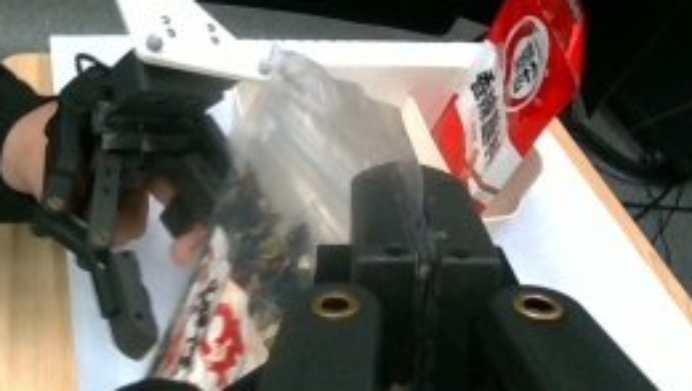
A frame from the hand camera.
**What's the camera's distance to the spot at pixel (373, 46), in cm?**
around 65.6 cm

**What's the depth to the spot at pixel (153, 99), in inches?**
around 10.1 in

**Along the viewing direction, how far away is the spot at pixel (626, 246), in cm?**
around 56.1 cm

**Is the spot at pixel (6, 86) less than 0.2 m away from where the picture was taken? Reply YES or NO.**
NO

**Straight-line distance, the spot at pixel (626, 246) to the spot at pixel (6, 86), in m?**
around 0.533 m

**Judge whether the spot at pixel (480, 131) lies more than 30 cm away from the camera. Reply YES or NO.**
YES

